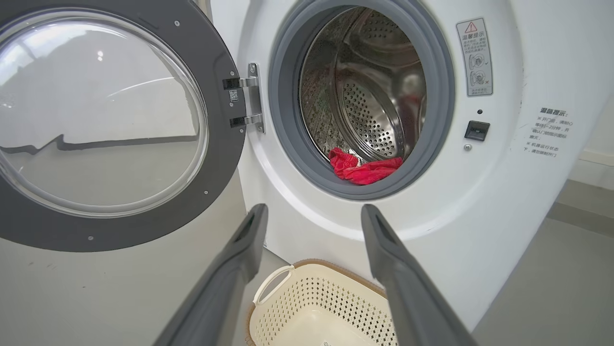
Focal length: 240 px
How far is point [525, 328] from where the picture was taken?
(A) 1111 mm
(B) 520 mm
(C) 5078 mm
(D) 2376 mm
(B)
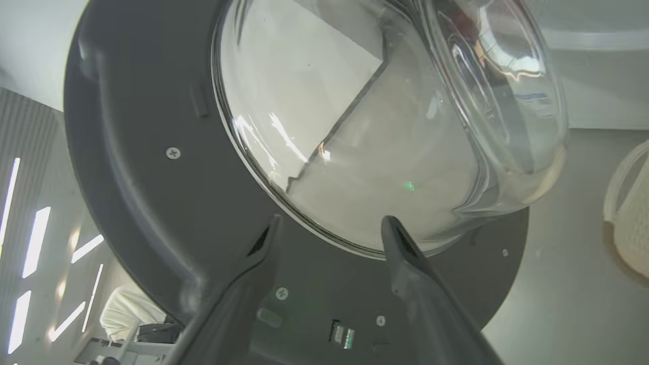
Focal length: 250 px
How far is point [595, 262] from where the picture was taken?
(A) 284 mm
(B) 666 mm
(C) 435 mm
(C)
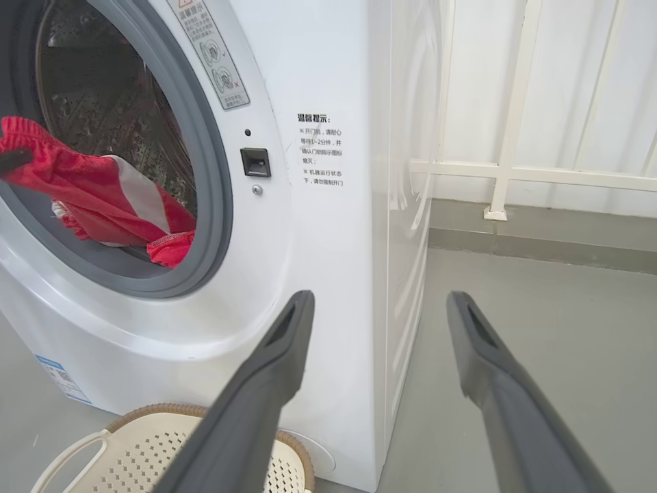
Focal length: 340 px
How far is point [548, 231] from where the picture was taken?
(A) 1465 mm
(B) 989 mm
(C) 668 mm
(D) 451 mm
(B)
